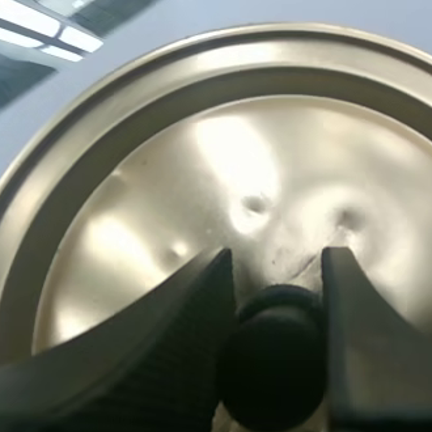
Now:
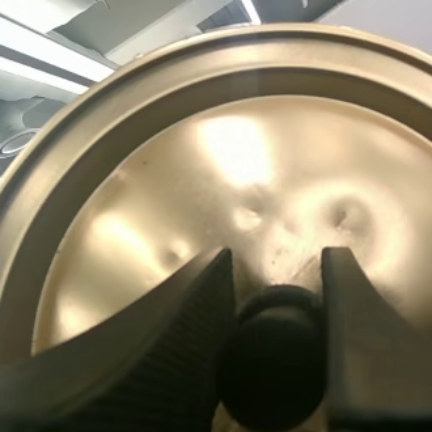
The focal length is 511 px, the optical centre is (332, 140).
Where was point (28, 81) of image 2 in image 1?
out of view
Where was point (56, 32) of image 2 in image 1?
out of view
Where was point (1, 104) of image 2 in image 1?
out of view
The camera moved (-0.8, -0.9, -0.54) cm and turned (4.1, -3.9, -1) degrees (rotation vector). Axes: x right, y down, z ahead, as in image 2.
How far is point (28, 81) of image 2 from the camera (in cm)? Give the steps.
Same point in image 1: out of view, so can't triangulate
Depth ≈ 28.1 cm
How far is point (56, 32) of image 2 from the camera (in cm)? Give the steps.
Same point in image 1: out of view, so can't triangulate
Depth ≈ 28.4 cm
